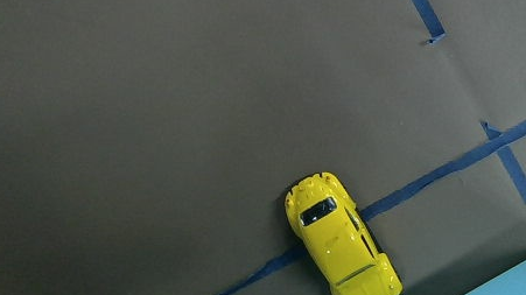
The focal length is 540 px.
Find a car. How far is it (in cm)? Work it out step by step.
Position in the image: (323, 215)
Opposite edges: (314, 260), (366, 229)
Size in the image = √((366 − 314)² + (260 − 229)²) = 61 px
True size ≈ 4.2 cm
Distance = focal length × true size / size in the image = 540 × 4.2 / 61 = 37.2 cm
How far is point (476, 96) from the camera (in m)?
0.393
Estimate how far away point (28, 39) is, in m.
0.398
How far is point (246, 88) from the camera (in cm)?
39.7
